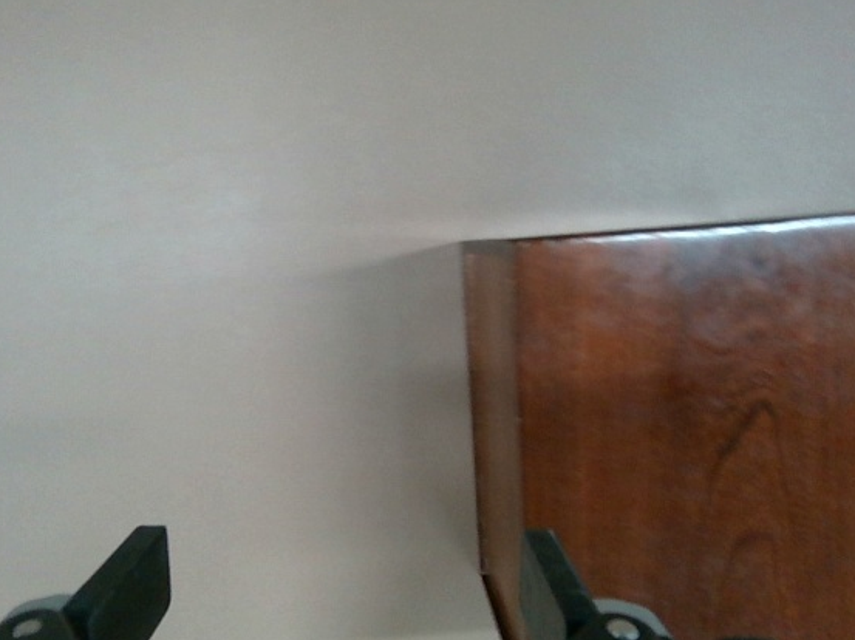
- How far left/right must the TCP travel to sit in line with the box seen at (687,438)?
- My estimate is 8.1 inches right.
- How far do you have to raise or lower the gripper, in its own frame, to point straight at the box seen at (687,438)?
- It's 0.9 inches down.
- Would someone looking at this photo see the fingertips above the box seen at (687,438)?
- No.
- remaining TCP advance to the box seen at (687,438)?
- 8.6 inches from the fingertips.
